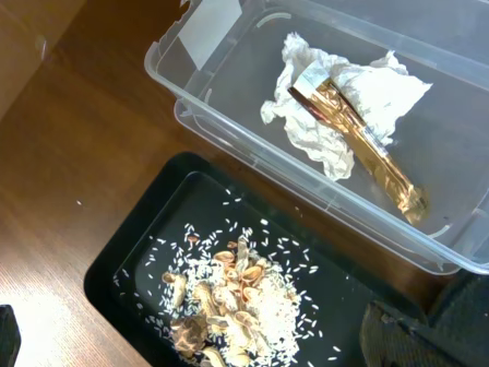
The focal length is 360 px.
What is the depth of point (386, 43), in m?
0.363
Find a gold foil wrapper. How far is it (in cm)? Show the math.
Position in the image: (326, 103)
Opposite edges: (312, 88), (427, 212)
Apparent span = sqrt((427 - 312)^2 + (212 - 88)^2) = 169 px
Actual span ≈ 14.8 cm
Distance = focal length * actual span / apparent span = 360 * 14.8 / 169 = 31.5 cm
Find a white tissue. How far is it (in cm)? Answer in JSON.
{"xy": [382, 91], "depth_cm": 32.0}
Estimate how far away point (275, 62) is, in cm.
39.9
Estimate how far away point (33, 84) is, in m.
0.516
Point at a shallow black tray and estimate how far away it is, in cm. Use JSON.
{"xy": [186, 196], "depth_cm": 39.8}
